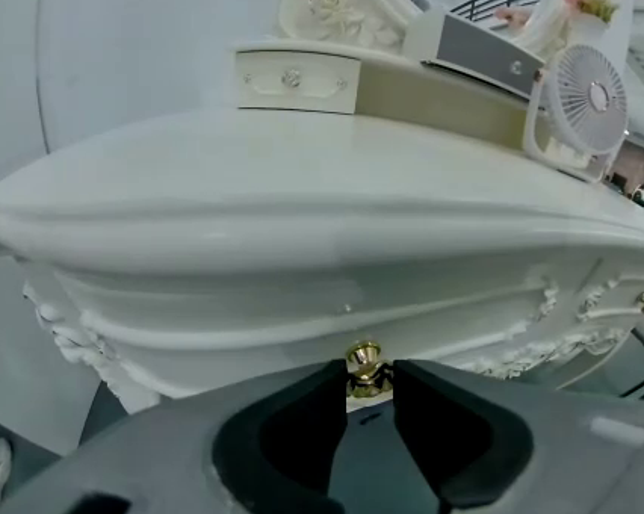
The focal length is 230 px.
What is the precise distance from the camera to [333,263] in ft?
0.205

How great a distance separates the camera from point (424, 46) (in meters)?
0.207

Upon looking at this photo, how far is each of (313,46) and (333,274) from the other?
31.5 cm

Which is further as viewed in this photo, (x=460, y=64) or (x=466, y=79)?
(x=466, y=79)

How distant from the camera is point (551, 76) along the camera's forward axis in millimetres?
136

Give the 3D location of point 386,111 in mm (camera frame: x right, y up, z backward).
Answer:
(93, 230, -310)

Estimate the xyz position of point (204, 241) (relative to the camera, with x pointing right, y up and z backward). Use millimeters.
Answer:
(-29, 4, -56)

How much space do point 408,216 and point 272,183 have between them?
40 mm

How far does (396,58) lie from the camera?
0.774 ft

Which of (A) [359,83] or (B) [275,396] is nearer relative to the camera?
(B) [275,396]

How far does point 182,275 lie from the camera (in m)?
0.061

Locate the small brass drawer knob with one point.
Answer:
[366,357]

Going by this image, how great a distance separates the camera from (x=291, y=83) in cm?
26.0

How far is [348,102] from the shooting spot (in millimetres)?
284

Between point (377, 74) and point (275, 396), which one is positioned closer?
point (275, 396)

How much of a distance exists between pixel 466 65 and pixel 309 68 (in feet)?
0.670

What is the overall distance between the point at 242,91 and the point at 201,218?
1.046 feet

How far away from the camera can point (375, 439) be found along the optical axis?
1.805ft
